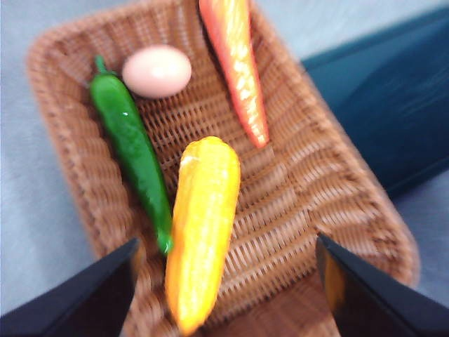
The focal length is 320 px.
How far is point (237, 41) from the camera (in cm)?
26.5
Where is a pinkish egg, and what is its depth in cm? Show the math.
Pixel: (156, 71)
Edges: (123, 79), (190, 64)
Size in the image = √((190 − 123)² + (79 − 64)²) = 69 px
Actual size ≈ 5.9 cm
Depth = focal length × actual size ÷ size in the image = 320 × 5.9 ÷ 69 = 27.4 cm
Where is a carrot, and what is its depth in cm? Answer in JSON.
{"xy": [238, 71], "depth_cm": 27.1}
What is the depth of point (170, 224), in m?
0.229
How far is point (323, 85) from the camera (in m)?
0.330
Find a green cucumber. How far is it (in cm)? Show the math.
Pixel: (132, 147)
Edges: (118, 161), (152, 146)
Size in the image = √((152 − 118)² + (161 − 146)²) = 37 px
Actual size ≈ 3.0 cm
Depth = focal length × actual size ÷ size in the image = 320 × 3.0 ÷ 37 = 25.9 cm
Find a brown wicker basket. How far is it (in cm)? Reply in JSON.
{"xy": [337, 182], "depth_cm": 25.3}
